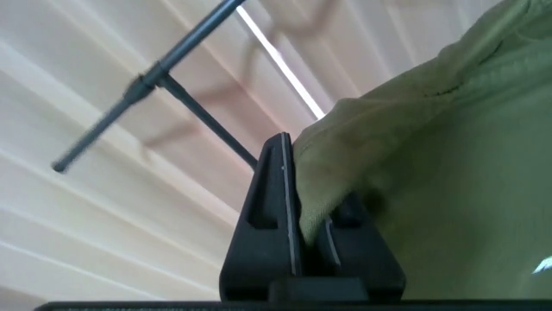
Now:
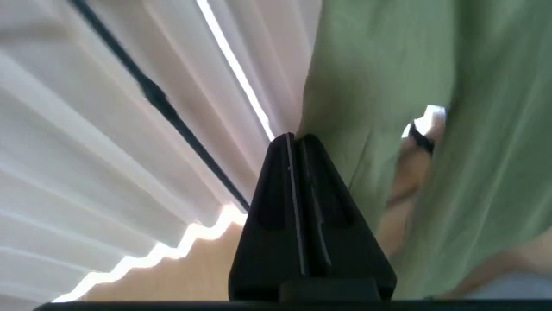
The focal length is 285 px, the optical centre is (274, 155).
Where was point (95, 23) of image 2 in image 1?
[219, 130]
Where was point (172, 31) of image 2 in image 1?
[273, 111]
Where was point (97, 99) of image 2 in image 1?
[219, 175]
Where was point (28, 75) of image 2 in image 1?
[173, 166]
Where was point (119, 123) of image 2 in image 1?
[236, 192]
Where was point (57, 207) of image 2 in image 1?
[193, 263]
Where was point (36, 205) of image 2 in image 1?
[179, 261]
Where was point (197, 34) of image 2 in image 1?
[295, 109]
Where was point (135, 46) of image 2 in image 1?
[246, 129]
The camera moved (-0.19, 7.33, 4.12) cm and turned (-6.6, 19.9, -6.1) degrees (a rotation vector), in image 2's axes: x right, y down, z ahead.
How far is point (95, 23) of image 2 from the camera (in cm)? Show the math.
Same point in image 1: (219, 130)
Lens distortion: small
With the camera's turn undone = (219, 130) rotated by (6.6, -19.9, 6.1) degrees = (107, 78)
Parallax in y = 78 - 23 = 55 px
Pixels from centre = 78 - 155 = -77 px
Depth = (focal length * move down - pixels from centre * move ahead) / parallax = (285 * 7.33 - (-77) * 4.12) / 55 = (2089.05 - (-317.24)) / 55 = 2406.29 / 55 = 43.8 cm
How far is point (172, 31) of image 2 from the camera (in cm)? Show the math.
Same point in image 1: (273, 111)
Lens distortion: small
With the camera's turn undone = (273, 111) rotated by (6.6, -19.9, 6.1) degrees = (176, 67)
Parallax in y = 67 - 31 = 36 px
Pixels from centre = 67 - 155 = -88 px
Depth = (focal length * move down - pixels from centre * move ahead) / parallax = (285 * 7.33 - (-88) * 4.12) / 36 = (2089.05 - (-362.56)) / 36 = 2451.61 / 36 = 68.1 cm
